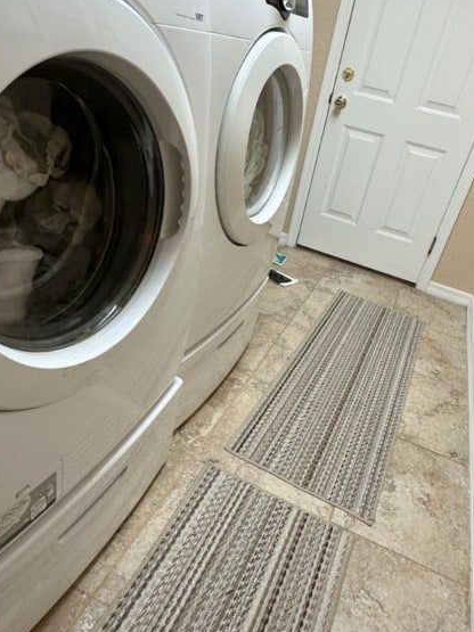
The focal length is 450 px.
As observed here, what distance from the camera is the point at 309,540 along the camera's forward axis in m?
1.09

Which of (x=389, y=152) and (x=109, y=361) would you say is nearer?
(x=109, y=361)

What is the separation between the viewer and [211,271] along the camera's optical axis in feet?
3.32

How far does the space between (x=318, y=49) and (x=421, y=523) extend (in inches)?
80.1

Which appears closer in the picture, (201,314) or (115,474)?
(115,474)

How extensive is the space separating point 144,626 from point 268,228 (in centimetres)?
94

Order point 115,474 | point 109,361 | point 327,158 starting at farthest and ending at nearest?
1. point 327,158
2. point 115,474
3. point 109,361

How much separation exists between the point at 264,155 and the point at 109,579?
42.5 inches

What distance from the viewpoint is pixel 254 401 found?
4.79 feet

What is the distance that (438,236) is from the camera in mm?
2220

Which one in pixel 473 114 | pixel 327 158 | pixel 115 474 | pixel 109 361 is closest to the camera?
pixel 109 361

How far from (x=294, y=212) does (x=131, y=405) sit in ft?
6.14

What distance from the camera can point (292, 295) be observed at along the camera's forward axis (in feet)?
6.84

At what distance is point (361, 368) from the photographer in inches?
67.0

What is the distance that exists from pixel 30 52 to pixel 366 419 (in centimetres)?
134

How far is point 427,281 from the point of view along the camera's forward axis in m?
2.34

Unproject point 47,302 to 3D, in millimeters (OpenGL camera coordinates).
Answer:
(-269, 20, -669)

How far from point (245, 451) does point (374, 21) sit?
192 centimetres

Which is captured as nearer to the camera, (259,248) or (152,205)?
(152,205)

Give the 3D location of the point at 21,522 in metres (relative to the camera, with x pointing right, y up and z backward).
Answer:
(-0.30, -0.29, -0.66)

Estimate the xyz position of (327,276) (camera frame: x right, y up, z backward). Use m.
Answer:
(0.47, 0.21, -2.33)

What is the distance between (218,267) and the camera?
1040mm

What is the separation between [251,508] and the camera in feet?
3.72
